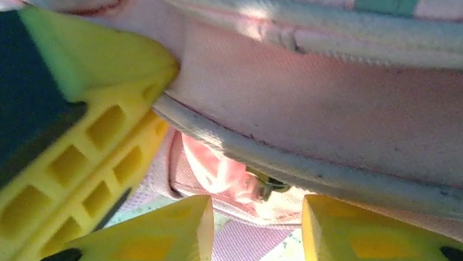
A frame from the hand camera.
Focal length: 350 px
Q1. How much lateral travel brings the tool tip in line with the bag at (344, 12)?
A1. right by 1.7 cm

